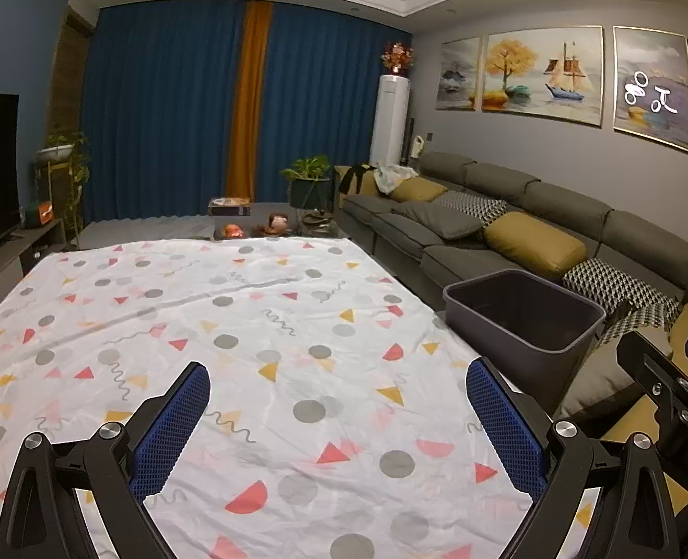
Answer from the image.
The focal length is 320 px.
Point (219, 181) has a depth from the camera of 3020 mm.
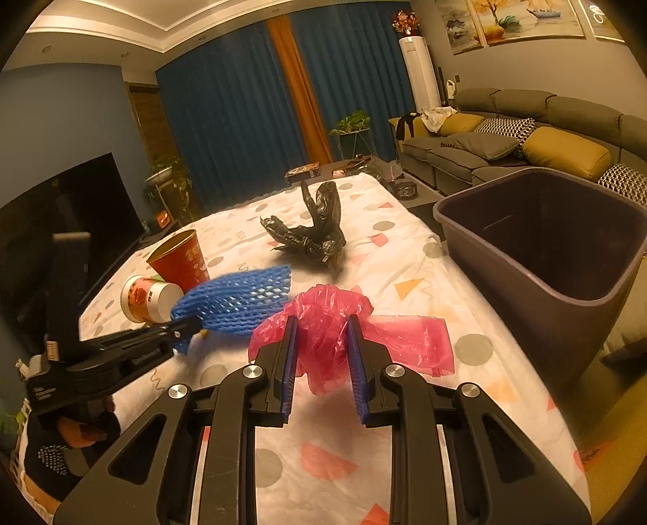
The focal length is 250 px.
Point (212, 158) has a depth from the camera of 2919 mm.
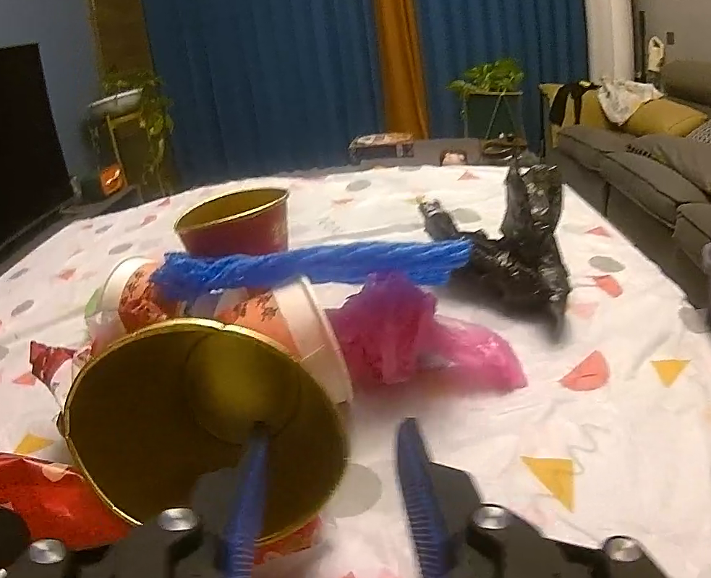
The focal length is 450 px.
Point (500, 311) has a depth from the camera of 292 mm.
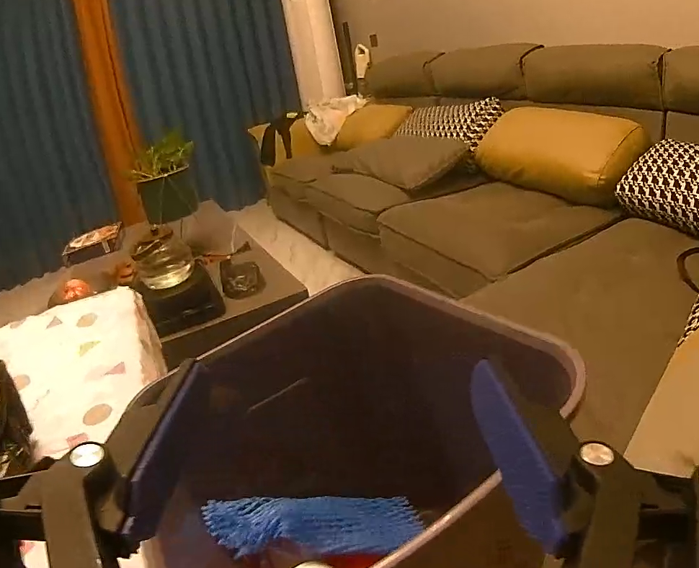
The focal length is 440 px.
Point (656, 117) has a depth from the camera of 1178 mm.
